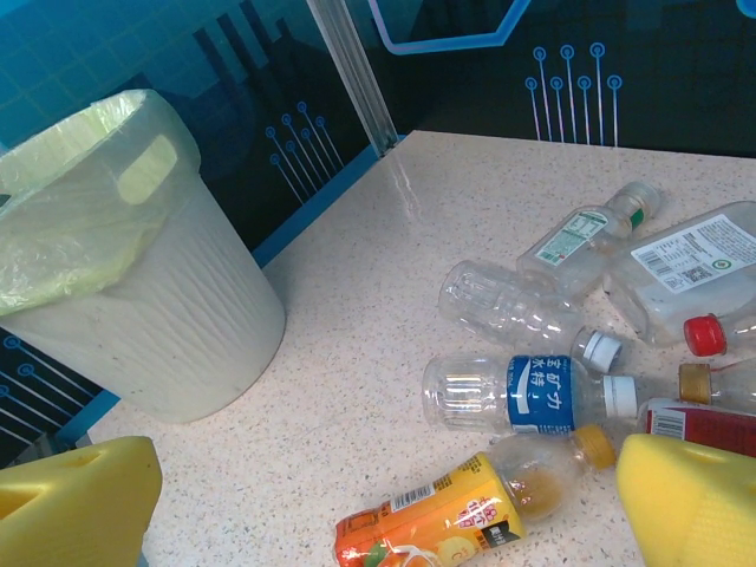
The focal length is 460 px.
Q1. If I pad the canvas so the pale yellow-green bin @ (x=106, y=201) ends up centred, which side needs no padding, left or right?
A1. Right.

Q2. With the camera held level facing south, which way from centre lies the pale yellow-green bin @ (x=106, y=201), west or east?
A2. East.

